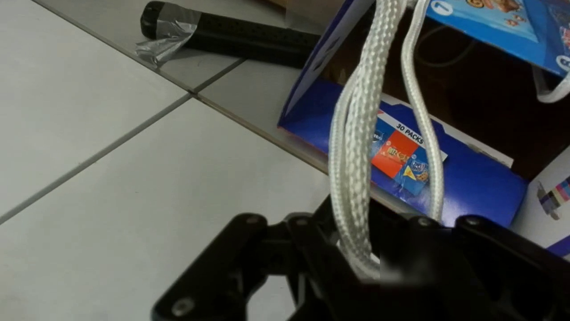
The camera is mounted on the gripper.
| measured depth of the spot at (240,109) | 37.5 centimeters. |
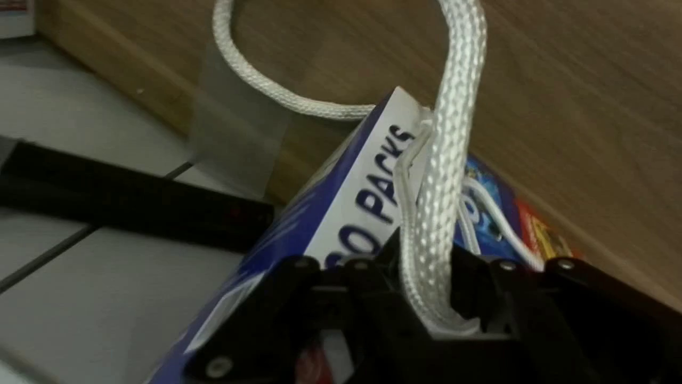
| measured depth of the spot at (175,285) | 31.2 centimeters. |
